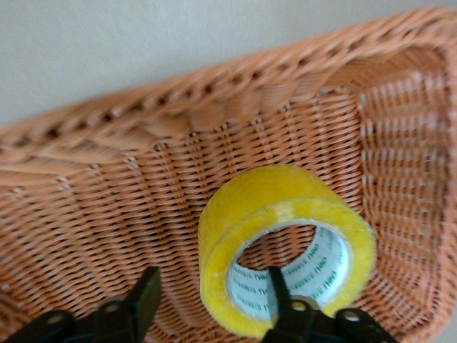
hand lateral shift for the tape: right 0.032 m
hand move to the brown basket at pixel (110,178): left 0.066 m, up 0.059 m and forward 0.016 m
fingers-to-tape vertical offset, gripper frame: up 0.051 m
